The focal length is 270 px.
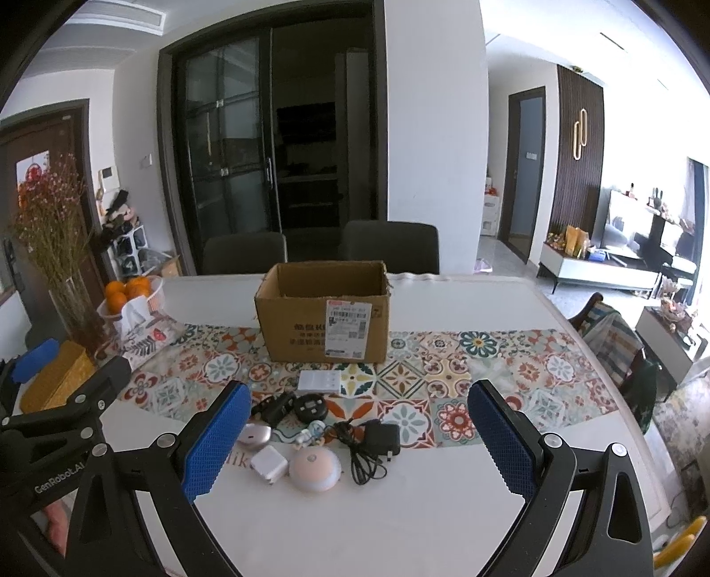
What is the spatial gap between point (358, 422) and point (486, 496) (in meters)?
0.236

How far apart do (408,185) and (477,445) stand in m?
1.445

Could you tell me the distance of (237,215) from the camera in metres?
1.742

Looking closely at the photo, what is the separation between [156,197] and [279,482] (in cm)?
212.5

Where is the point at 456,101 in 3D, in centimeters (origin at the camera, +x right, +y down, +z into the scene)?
(55.8, -116.5, 116.5)

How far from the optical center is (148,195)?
150.4 cm

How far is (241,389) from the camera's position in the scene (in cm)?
10.3

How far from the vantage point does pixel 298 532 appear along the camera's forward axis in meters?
0.256

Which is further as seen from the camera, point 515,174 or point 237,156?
point 515,174

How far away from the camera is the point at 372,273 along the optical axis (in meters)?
0.566

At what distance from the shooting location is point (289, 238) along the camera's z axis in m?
3.390

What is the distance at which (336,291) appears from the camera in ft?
1.932

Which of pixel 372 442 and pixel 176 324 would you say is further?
pixel 176 324

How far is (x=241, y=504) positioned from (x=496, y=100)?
14.390ft

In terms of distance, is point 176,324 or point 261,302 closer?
point 261,302

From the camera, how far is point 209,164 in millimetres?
1521

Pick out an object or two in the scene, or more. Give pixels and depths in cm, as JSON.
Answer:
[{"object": "patterned runner", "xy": [479, 369], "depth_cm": 50.1}, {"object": "pale pink round lamp-like disc", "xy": [315, 471], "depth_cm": 31.0}, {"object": "cardboard box", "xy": [323, 322], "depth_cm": 46.4}, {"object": "white table", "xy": [444, 511], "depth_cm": 27.7}, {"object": "silver oval case", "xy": [254, 434], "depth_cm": 35.9}, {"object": "black power adapter", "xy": [380, 438], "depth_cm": 35.9}]

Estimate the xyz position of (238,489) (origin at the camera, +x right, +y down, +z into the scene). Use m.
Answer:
(-0.174, 0.264, 0.302)
